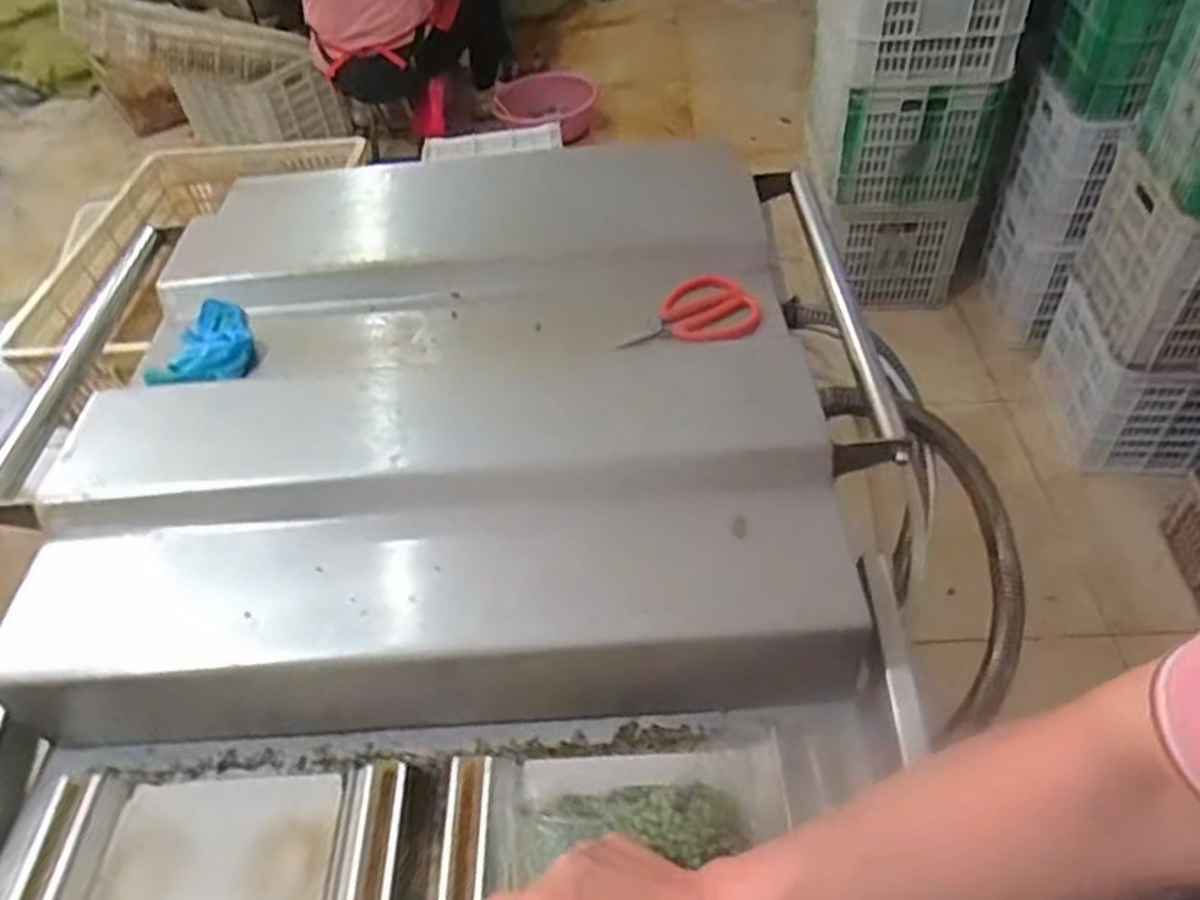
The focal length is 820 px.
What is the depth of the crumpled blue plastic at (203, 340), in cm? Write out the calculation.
Edges: (147, 367), (254, 367)
Physical span: about 10.2 cm
Apparent span = 254 - 147 = 107 px
Depth = focal length * physical span / apparent span = 820 * 10.2 / 107 = 78.2 cm
